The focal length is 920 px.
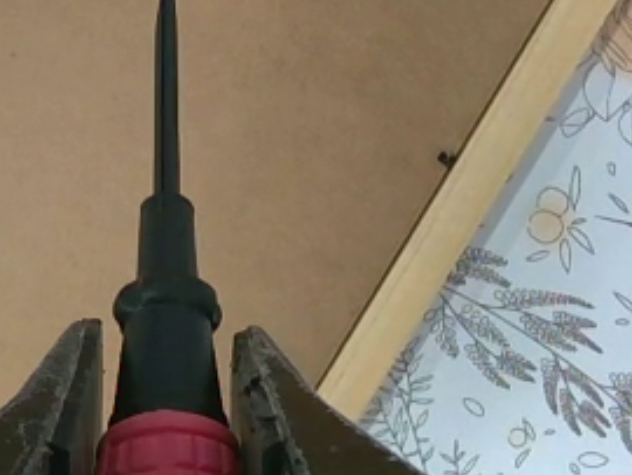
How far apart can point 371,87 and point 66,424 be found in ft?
0.682

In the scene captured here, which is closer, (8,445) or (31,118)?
(8,445)

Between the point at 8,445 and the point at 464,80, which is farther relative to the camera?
the point at 464,80

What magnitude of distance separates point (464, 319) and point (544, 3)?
100 mm

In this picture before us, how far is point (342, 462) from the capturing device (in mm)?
93

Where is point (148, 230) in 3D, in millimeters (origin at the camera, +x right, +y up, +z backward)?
(-27, 1, -146)

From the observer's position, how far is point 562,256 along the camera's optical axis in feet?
0.980

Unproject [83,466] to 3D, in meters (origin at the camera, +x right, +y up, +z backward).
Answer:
(-0.027, -0.026, -0.102)

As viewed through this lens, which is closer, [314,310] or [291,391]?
[291,391]

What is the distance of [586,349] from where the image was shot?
30.0 cm

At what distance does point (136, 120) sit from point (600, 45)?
0.145 metres

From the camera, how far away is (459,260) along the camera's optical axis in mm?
300

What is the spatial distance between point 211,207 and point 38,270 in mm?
63

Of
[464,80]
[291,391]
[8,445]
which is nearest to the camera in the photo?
[8,445]

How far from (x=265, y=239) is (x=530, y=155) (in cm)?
8.6

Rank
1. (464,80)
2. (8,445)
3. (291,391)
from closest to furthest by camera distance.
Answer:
(8,445)
(291,391)
(464,80)

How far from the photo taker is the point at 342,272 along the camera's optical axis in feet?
0.970

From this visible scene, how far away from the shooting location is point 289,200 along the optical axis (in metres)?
0.295

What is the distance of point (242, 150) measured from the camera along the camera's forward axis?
294mm

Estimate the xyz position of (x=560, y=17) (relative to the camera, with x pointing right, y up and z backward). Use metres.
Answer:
(0.072, 0.066, -0.289)

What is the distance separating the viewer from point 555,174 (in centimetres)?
29.7

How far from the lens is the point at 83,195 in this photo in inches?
11.71

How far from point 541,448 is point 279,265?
101mm
